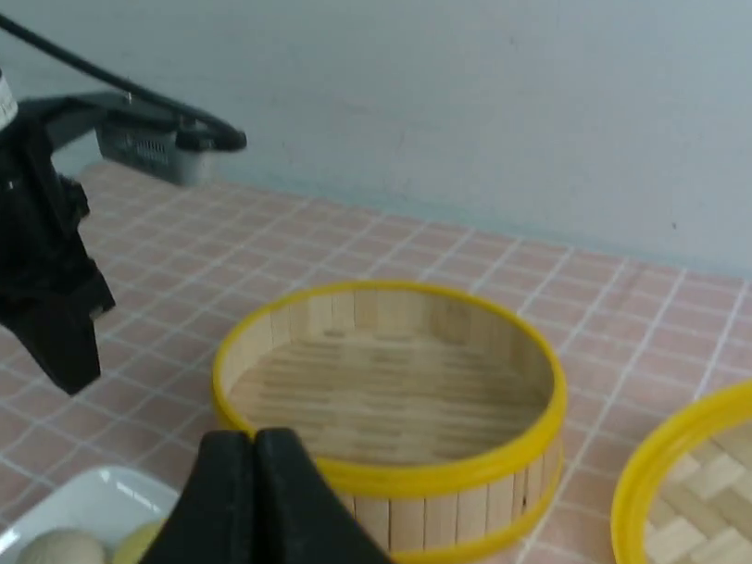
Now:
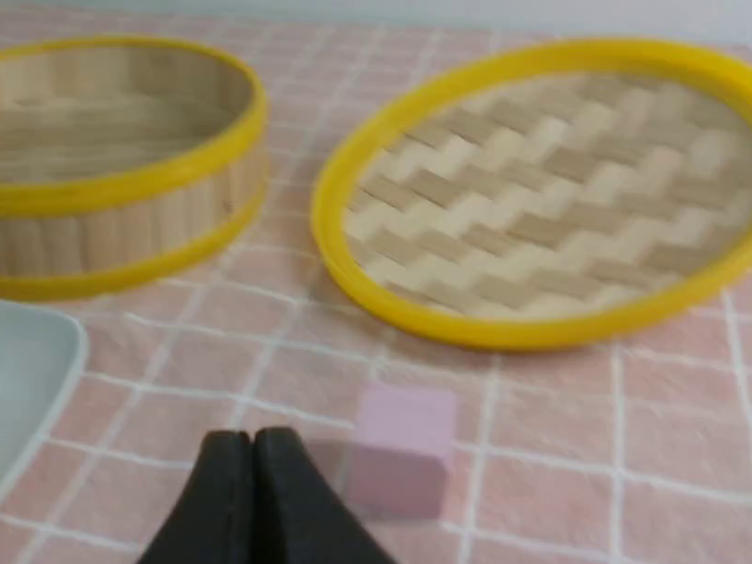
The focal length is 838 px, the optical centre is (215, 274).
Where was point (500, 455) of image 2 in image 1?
out of view
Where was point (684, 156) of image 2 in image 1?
out of view
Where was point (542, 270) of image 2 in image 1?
out of view
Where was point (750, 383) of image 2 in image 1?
out of view
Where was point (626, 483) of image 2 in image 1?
out of view
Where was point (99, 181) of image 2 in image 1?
[413, 477]
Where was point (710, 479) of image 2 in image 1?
out of view
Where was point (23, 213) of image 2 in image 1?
[342, 491]
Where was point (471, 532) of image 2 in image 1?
out of view
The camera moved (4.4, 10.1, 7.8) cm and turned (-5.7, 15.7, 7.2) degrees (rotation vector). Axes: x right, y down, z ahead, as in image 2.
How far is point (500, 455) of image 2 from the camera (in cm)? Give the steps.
In image 1: out of view, so can't triangulate
Depth: about 32.5 cm
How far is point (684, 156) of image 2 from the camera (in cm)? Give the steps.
In image 1: out of view, so can't triangulate
Depth: about 40.0 cm
